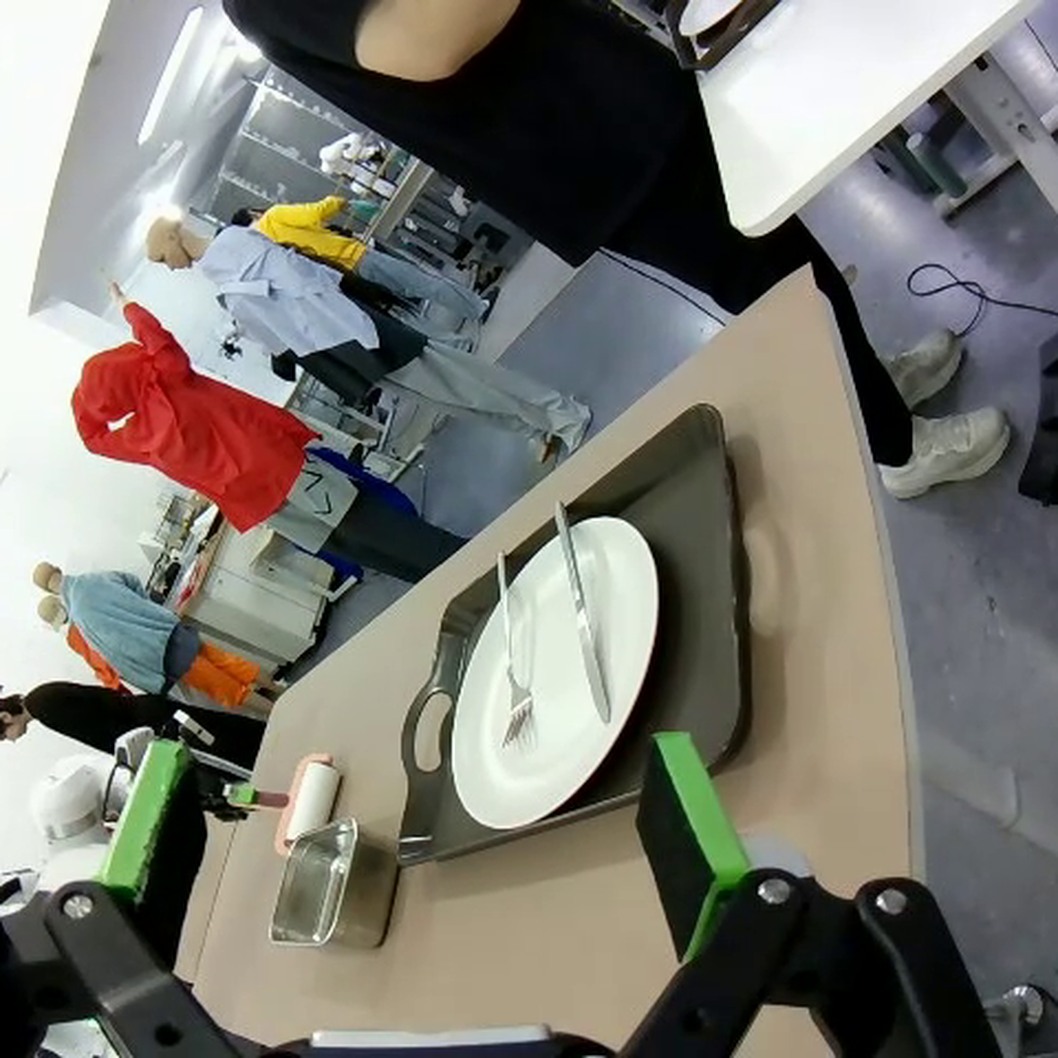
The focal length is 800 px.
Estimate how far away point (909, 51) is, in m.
0.554
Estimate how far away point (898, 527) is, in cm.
138.4
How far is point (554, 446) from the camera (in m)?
2.979
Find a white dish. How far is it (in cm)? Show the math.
Position in the image: (512, 787)
Edges: (497, 827), (612, 519)
Span in the image = √((612 − 497)² + (827 − 519)²) = 329 px
True span ≈ 25.2 cm
Depth = focal length × true span / span in the image = 800 × 25.2 / 329 = 61.3 cm
